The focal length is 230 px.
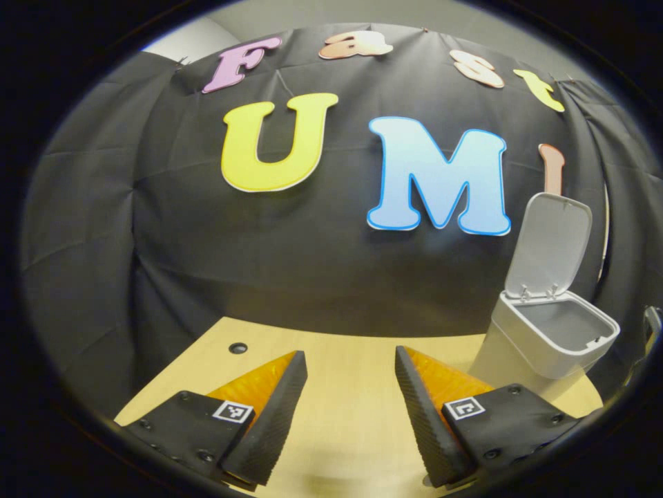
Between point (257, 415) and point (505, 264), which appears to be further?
point (505, 264)

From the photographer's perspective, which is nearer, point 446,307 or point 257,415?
point 257,415

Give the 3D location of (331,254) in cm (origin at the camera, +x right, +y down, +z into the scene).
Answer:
(0.1, 1.5, 56.5)

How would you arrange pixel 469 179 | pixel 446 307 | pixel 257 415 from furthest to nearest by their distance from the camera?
pixel 446 307 > pixel 469 179 > pixel 257 415

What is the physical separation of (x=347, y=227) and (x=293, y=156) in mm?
249

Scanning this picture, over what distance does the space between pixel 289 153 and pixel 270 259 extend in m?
0.322

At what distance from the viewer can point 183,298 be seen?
67.1 cm

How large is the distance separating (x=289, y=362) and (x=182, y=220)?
0.684 m

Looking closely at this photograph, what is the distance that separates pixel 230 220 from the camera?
0.576 metres

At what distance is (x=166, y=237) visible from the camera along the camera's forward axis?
0.619m

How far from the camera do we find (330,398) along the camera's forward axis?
389mm

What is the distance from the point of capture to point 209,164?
1.790 feet

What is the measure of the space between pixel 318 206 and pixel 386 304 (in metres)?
0.351

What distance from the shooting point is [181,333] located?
720 mm

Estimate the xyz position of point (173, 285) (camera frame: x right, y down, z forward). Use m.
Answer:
(-0.591, 0.144, 0.662)

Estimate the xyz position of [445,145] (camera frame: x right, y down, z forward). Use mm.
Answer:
(289, -311, 464)

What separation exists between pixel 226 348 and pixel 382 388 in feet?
1.468

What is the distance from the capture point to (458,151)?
1.503 ft

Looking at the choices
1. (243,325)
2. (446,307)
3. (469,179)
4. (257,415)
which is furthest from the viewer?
(243,325)

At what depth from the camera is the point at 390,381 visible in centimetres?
43.7

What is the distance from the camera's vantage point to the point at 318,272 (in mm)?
582

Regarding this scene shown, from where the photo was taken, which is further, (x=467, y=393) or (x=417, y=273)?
(x=417, y=273)

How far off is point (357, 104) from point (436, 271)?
0.557 metres
